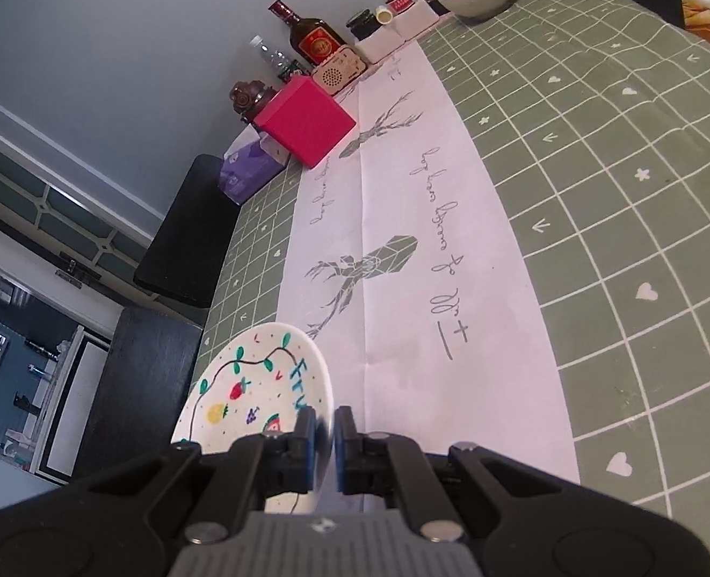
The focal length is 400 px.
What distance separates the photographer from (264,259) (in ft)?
1.945

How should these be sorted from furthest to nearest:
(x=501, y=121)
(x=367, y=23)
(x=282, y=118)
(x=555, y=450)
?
(x=367, y=23)
(x=282, y=118)
(x=501, y=121)
(x=555, y=450)

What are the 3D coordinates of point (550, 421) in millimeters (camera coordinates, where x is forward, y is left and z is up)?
(208, -117, -75)

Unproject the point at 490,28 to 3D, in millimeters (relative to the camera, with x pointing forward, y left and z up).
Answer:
(527, -224, 424)

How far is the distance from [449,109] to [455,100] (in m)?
0.018

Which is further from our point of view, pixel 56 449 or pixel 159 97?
pixel 56 449

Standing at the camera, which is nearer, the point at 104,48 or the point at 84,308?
the point at 104,48

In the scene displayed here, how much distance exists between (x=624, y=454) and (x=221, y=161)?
956mm

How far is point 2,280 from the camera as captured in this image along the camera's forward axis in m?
1.384

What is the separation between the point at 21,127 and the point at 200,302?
0.951m

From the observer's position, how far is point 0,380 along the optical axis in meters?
1.503

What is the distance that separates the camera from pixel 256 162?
74.9cm

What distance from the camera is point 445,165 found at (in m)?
0.413

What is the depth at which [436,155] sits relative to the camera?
436mm

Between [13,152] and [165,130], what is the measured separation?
590mm

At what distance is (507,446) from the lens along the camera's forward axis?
0.714 ft

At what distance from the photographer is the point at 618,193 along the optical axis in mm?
250

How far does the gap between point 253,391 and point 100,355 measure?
189.4 centimetres

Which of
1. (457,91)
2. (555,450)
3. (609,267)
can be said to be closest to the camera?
(555,450)

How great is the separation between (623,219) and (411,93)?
424 millimetres

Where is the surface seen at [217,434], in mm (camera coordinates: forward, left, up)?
(196, 73, -77)

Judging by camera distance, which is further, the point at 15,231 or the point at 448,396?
the point at 15,231

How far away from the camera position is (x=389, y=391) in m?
0.304
